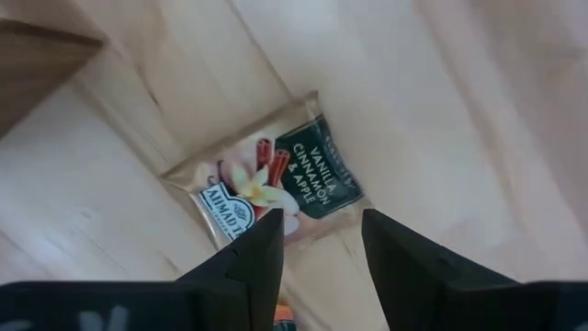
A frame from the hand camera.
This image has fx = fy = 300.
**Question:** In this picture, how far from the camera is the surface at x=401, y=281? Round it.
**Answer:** ~8 cm

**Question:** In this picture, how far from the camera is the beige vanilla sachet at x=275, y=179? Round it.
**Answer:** ~14 cm

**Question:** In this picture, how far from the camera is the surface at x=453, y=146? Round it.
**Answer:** ~13 cm

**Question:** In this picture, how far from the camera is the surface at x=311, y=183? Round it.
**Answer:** ~14 cm

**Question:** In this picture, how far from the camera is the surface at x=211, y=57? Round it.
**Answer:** ~12 cm

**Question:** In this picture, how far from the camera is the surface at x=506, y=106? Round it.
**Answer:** ~13 cm

